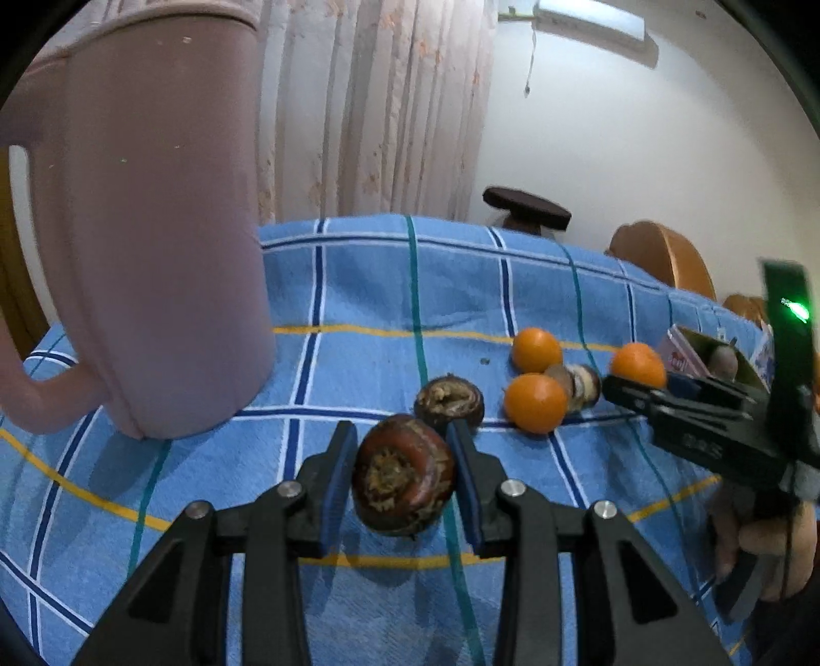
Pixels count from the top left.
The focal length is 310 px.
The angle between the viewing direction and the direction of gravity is 54 deg.
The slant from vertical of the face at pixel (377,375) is 90 deg.
